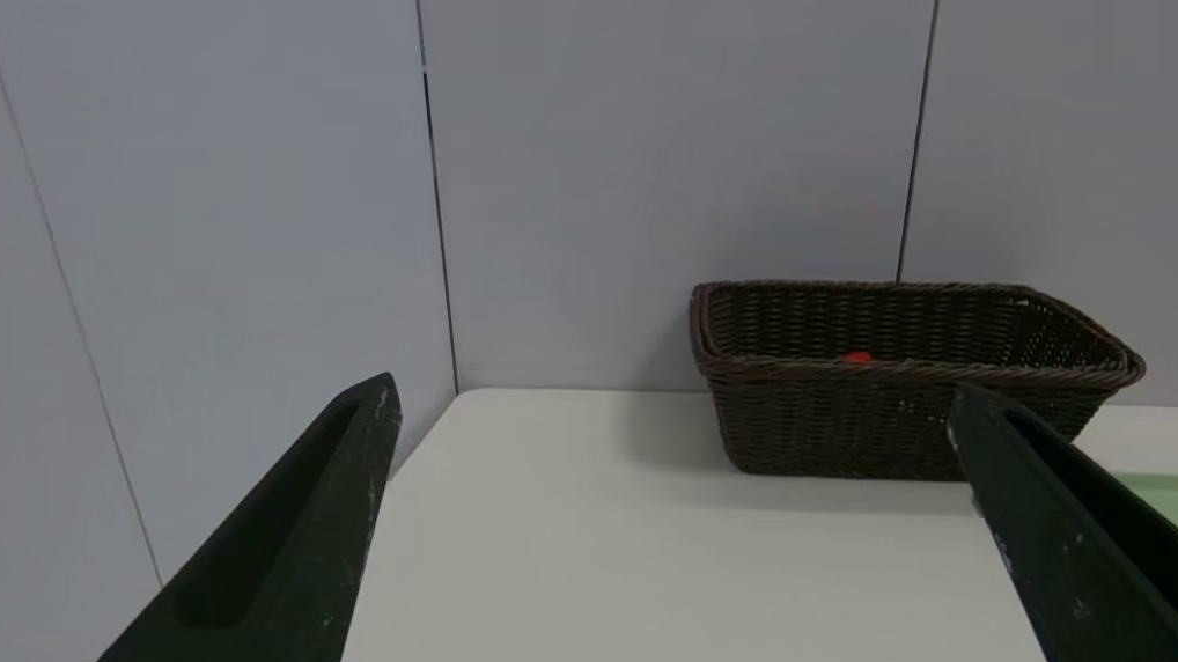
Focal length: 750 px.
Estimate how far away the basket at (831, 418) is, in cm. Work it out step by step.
Physical span ≈ 26.0 cm
Opposite edges: (706, 378), (1127, 384)
Apparent span = √((1127 - 706)² + (384 - 378)²) = 421 px
Distance from the camera = focal length × physical span / apparent span = 750 × 26.0 / 421 = 46.3 cm
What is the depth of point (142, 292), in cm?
31.5
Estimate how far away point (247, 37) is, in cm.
37.5
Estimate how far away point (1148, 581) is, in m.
0.080
